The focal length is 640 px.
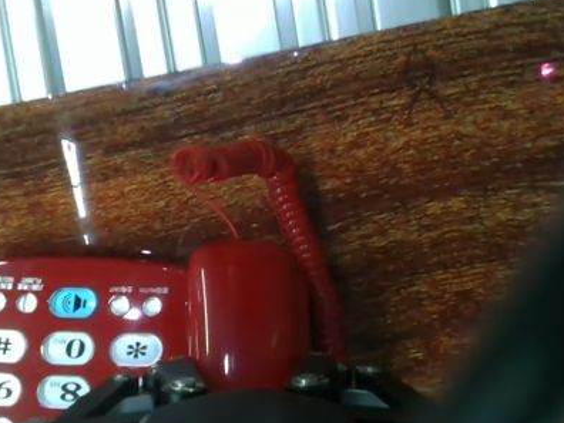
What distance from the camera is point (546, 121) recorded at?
1.057ft

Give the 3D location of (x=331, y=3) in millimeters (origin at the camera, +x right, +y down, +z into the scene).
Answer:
(25, -104, 319)

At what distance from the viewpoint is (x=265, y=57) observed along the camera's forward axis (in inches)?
12.52

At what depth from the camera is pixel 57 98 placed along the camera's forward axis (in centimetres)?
31.6

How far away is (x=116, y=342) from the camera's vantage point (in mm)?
288

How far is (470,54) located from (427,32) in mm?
24

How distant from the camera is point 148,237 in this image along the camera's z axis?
319 mm

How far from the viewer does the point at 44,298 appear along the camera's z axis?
0.292m

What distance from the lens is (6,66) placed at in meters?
0.316

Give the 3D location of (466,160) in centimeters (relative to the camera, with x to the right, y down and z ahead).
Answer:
(9.1, -2.6, 32.2)

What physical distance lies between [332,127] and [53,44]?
0.479 feet

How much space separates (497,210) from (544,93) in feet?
0.203

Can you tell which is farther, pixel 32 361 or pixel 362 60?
pixel 362 60

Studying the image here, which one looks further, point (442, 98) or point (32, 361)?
point (442, 98)

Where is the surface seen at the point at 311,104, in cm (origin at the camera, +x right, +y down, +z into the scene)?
(1.5, -5.3, 31.9)

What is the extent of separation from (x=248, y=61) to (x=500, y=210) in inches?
5.71

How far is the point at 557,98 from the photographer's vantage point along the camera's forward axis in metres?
0.322

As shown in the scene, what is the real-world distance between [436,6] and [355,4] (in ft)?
0.132

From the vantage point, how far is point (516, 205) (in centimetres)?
32.3

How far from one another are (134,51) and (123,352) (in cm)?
14.6

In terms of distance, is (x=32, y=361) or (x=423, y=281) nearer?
(x=32, y=361)
